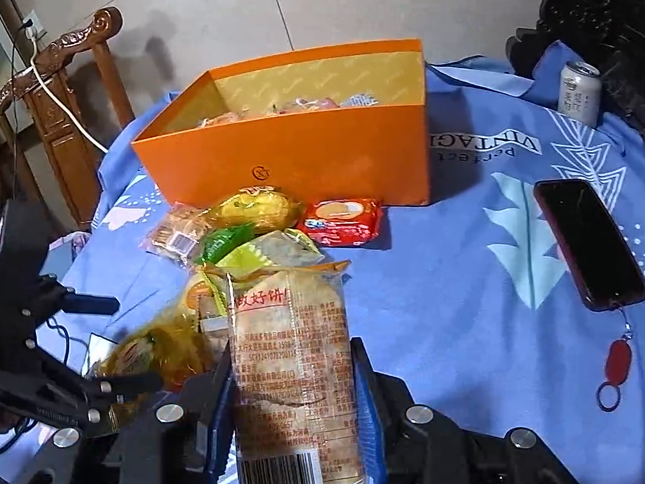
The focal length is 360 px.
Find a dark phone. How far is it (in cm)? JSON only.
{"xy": [596, 251], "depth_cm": 23.6}
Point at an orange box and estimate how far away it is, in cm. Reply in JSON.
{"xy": [346, 152], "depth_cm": 31.5}
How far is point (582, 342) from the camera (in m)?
0.202
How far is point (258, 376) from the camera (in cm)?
9.8
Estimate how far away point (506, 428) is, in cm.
18.6
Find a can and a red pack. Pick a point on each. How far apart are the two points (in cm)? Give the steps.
Can: at (576, 82), depth ≈ 31.1 cm
Red pack: at (346, 222), depth ≈ 32.1 cm
Offset across the image ≈ 37.7 cm
Depth offset = 32.1 − 31.1 = 1.0 cm
Distance = √(offset across the image² + depth offset²) = √(37.7² + 1.0²) = 37.7 cm
